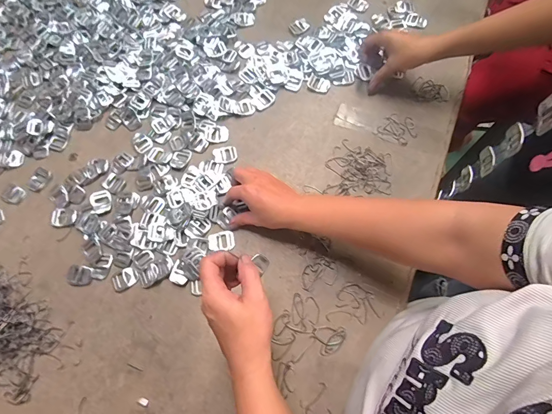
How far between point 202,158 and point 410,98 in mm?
370

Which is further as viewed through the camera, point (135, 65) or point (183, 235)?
point (135, 65)

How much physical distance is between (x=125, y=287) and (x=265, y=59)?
1.475 ft

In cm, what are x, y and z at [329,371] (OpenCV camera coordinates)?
(7.2, 22.0, 46.1)

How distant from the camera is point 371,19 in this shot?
646mm

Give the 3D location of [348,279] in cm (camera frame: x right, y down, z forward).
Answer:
(10.5, 10.5, 49.9)

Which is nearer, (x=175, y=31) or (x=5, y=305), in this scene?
(x=5, y=305)

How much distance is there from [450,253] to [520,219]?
2.97 inches

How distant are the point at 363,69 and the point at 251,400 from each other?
510 millimetres

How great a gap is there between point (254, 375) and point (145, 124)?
1.519ft

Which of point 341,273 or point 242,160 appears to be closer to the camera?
point 341,273

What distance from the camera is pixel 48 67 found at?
2.145ft

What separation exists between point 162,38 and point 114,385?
0.59m

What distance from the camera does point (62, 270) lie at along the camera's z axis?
53.4 centimetres

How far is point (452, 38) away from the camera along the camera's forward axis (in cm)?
49.8

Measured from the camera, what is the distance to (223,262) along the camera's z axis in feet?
1.21

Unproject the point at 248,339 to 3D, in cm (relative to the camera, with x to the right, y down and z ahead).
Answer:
(-2.5, 12.2, 32.1)

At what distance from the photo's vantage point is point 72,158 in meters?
0.59

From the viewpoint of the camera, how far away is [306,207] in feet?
1.50

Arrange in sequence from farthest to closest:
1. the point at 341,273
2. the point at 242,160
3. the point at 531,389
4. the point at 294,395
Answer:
the point at 242,160, the point at 341,273, the point at 294,395, the point at 531,389

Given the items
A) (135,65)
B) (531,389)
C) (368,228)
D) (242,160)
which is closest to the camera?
(531,389)

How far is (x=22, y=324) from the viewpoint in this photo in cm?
50.6

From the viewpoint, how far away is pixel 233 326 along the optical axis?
0.33 meters
